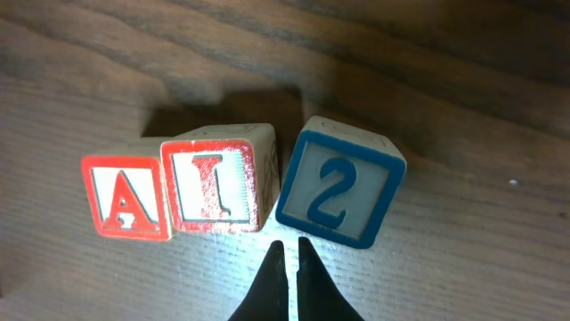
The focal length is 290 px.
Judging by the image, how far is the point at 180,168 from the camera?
3.44 inches

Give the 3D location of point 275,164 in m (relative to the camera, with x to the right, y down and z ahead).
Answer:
(-0.002, 0.002, 0.108)

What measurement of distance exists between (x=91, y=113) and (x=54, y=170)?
1.47 inches

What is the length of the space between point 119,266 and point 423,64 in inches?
6.31

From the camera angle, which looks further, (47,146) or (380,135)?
(47,146)

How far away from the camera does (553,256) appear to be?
103 millimetres

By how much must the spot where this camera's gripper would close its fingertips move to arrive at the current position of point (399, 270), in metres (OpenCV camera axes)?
(0.047, 0.010, 0.021)

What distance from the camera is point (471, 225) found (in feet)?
0.346

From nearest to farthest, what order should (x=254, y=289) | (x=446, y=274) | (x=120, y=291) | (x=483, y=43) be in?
(x=254, y=289)
(x=483, y=43)
(x=446, y=274)
(x=120, y=291)

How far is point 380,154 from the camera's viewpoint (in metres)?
0.075

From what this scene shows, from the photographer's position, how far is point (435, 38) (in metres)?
0.092

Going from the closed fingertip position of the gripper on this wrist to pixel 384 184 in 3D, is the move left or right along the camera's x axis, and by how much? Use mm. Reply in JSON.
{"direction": "right", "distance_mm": 27}

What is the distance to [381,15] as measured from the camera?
9.3 centimetres

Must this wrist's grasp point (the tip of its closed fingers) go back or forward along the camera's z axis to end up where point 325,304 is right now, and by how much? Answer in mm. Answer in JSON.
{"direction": "back", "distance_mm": 37}

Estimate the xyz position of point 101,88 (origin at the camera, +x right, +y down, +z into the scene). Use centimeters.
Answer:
(-7.5, -2.9, 11.9)

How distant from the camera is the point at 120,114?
0.120m

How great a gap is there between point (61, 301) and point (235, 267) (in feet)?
0.356

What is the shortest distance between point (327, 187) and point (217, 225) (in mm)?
36

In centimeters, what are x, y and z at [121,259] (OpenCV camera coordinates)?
(-7.9, 4.9, 14.1)

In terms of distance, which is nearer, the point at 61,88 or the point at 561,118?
the point at 561,118

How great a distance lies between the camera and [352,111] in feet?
0.337

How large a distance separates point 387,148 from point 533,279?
0.269ft

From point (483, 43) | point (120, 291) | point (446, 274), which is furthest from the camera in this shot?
point (120, 291)

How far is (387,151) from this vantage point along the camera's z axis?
0.257ft

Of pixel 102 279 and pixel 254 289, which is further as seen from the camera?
pixel 102 279

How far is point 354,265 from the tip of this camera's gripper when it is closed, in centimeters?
3.9
